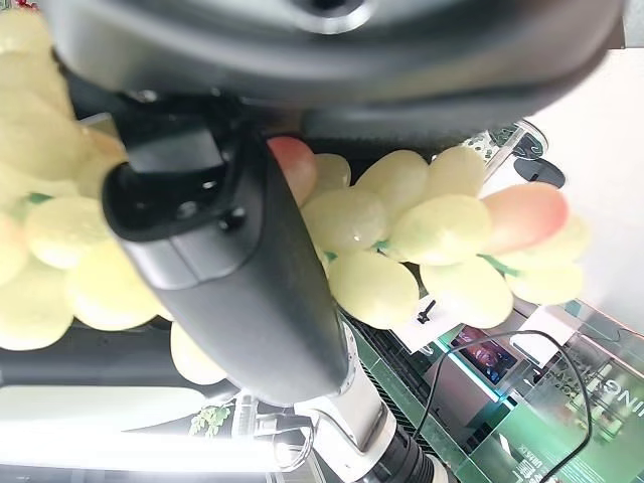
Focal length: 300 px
> Which one is more distant from the lens: pixel (274,266) or pixel (369,459)?
That's pixel (369,459).
> Depth check: is pixel (280,376) in front of pixel (280,218) from the camera's point of view?
No.
> closer to camera: pixel (326,272) or pixel (254,342)?
Pixel (254,342), by the look of it.
